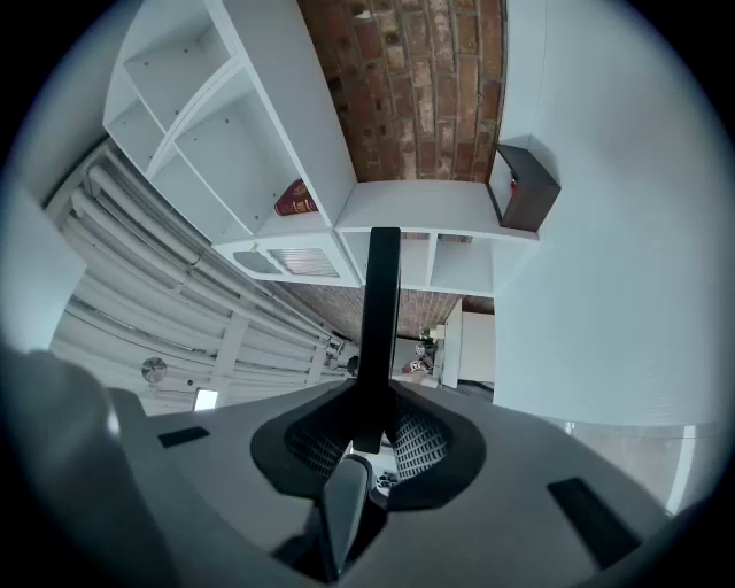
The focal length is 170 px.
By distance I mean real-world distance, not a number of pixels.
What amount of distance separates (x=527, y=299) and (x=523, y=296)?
2.1 cm

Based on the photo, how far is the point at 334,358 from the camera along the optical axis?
3.640m

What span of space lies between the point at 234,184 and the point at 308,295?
1609 millimetres

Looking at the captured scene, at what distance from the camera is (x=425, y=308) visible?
1536mm

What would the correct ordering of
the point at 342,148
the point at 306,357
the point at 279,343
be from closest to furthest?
the point at 342,148, the point at 279,343, the point at 306,357

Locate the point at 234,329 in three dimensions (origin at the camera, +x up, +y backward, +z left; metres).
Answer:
(-0.369, -1.538, 1.425)

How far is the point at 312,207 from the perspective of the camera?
1.523 feet

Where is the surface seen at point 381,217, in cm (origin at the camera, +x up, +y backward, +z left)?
(18.9, -40.8, -2.8)

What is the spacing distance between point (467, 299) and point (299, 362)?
9.221 ft

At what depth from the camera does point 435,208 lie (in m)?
0.388

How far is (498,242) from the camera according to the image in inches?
19.63

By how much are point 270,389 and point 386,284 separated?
2912mm

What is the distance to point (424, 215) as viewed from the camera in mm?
383

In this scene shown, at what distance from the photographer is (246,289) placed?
56.61 inches

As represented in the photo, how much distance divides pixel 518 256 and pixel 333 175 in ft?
1.752

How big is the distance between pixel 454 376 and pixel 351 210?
113.8 cm

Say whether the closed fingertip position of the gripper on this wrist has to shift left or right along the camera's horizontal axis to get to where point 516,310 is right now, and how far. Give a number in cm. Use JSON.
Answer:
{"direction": "right", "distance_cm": 40.1}

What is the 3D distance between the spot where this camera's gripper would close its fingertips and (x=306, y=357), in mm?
3320

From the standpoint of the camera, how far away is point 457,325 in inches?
45.60

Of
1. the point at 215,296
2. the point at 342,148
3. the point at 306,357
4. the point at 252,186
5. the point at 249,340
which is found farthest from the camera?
the point at 306,357

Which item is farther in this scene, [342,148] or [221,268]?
[221,268]

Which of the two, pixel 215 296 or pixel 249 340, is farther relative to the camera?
pixel 249 340

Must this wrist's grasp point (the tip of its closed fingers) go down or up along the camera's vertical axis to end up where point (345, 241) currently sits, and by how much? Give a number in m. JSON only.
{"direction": "up", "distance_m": 0.199}

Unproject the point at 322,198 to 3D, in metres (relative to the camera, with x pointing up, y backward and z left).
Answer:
(0.217, -0.357, 0.109)

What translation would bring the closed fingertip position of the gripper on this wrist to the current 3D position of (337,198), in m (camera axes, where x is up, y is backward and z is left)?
(0.304, -0.310, 0.080)

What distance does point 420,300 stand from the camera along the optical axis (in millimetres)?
1402

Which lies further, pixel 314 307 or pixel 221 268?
pixel 314 307
